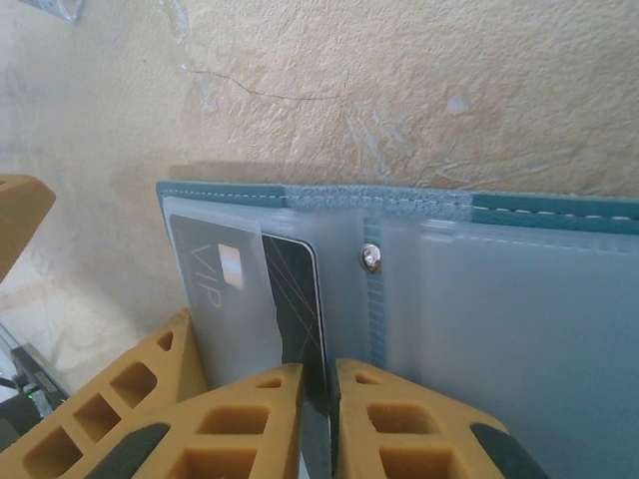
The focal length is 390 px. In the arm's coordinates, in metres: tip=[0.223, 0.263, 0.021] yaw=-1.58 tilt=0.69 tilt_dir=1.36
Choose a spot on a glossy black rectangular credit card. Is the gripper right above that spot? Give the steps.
Glossy black rectangular credit card: pixel (295, 289)
Going straight down, the gripper lands at: (323, 375)
Gap right in the picture ≈ -0.008 m
Gap up in the picture ≈ 0.020 m
Picture right, in the arm's axes = (cos(yaw), sin(yaw)) = (cos(-1.58), sin(-1.58)) = (-0.009, -1.000)
Picture up, in the arm's axes = (-sin(yaw), cos(yaw)) = (1.000, -0.009)
Move = gap right · picture right + gap up · picture up = -0.008 · (-0.009, -1.000) + 0.020 · (1.000, -0.009) = (0.020, 0.008) m
Goal = tip + move = (0.223, 0.263) + (0.020, 0.008) = (0.243, 0.271) m
Length of the move = √(0.020² + 0.008²) = 0.022 m
Lined up (within 0.02 m)? 0.022 ≥ 0.02, so no
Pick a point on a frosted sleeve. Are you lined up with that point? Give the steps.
Frosted sleeve: pixel (215, 299)
Going straight down, the gripper lands at: (323, 375)
Gap right in the picture ≈ -0.043 m
Gap up in the picture ≈ 0.006 m
Picture right, in the arm's axes = (cos(yaw), sin(yaw)) = (cos(-1.58), sin(-1.58)) = (-0.009, -1.000)
Picture up, in the arm's axes = (-sin(yaw), cos(yaw)) = (1.000, -0.009)
Move = gap right · picture right + gap up · picture up = -0.043 · (-0.009, -1.000) + 0.006 · (1.000, -0.009) = (0.006, 0.043) m
Goal = tip + move = (0.223, 0.263) + (0.006, 0.043) = (0.229, 0.306) m
Length of the move = √(0.006² + 0.043²) = 0.043 m
Lined up (within 0.02 m)? 0.043 ≥ 0.02, so no
